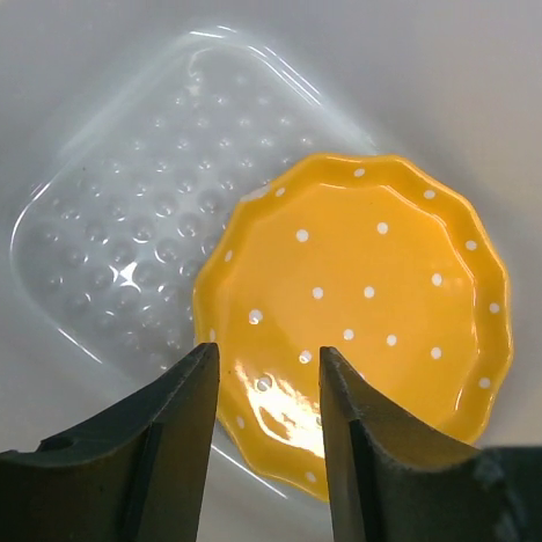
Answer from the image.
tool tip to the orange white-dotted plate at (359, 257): 13.9 centimetres
